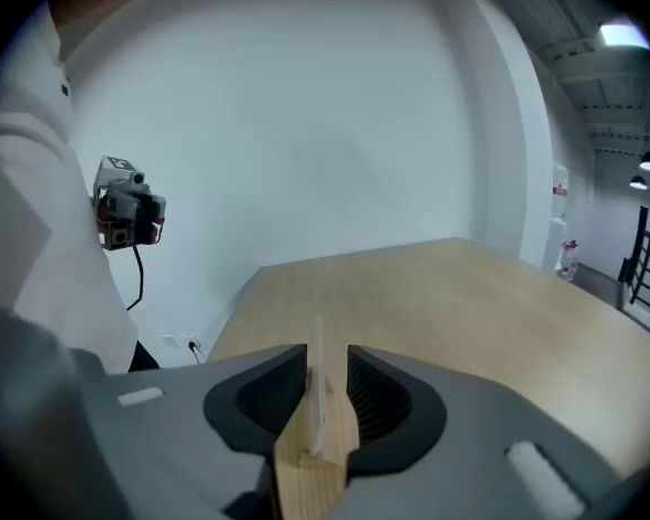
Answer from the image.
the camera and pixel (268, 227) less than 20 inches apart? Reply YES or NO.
NO.
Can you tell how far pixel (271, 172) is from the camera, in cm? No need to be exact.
About 58 centimeters.
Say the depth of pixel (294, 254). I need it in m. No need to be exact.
About 0.69 meters.
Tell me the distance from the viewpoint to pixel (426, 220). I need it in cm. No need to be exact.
About 71 centimeters.
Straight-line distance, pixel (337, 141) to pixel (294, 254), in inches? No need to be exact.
About 19 inches.
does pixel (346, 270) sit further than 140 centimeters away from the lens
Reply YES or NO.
NO.
